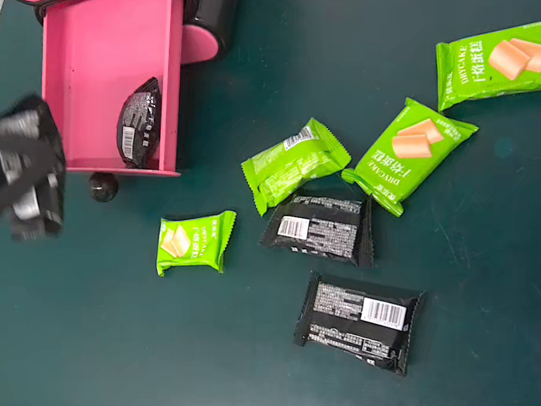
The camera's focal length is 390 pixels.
Looking at pixel (171,331) and pixel (447,378), the one further back is pixel (171,331).
The vector from pixel (285,182) to pixel (339,243) has a length of 2.8 in.
The picture puts pixel (502,379) at a depth of 10.9 in.
The range from the camera to pixel (285,182) is 14.0 in.
In the real scene, pixel (447,378) and pixel (502,392) are separated by 1.1 in, point to point.
In camera coordinates, pixel (339,243) has a depth of 12.4 in.
Of pixel (409,248) and pixel (502,392), the camera is farther from pixel (409,248).
The segment joining pixel (409,248) and pixel (171,331) has a length of 8.3 in.
